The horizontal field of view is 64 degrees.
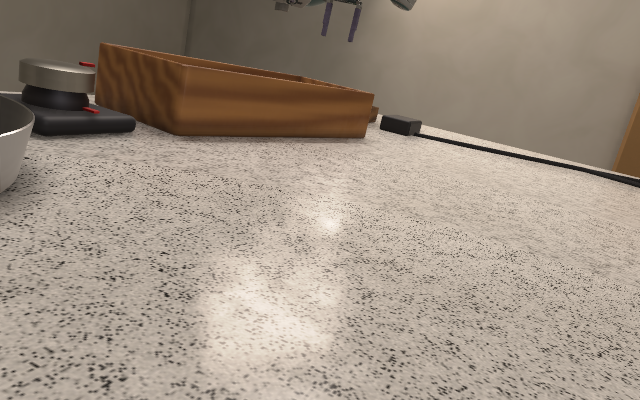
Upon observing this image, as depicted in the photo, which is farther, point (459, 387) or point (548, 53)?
point (548, 53)

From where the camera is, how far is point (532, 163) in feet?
5.365

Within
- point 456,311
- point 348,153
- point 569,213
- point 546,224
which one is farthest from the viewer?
point 348,153

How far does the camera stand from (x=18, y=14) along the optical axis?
285.3 cm

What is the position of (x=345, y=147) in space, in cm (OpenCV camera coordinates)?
(5.7, -11.7, 113.8)

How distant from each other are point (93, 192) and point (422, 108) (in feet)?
10.203

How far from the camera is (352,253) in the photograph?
1.614ft

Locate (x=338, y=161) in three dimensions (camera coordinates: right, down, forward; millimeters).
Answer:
(35, -72, 953)

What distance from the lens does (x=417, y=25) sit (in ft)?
10.986

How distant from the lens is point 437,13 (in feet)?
10.777

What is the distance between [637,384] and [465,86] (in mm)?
3131

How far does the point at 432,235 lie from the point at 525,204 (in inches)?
15.68

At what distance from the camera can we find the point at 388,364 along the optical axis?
31.5 cm

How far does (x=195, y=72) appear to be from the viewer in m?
0.848

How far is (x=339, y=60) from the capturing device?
3.609 meters

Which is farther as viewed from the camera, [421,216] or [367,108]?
[367,108]

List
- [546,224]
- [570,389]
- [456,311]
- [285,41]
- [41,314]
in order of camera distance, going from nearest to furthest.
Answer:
[41,314]
[570,389]
[456,311]
[546,224]
[285,41]

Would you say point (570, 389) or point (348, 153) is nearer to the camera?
point (570, 389)

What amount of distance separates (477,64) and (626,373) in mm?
3124

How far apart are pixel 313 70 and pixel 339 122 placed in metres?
2.588

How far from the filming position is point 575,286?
535 mm

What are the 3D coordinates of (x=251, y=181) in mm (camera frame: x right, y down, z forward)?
(-91, -25, 677)

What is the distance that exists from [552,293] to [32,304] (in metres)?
0.446
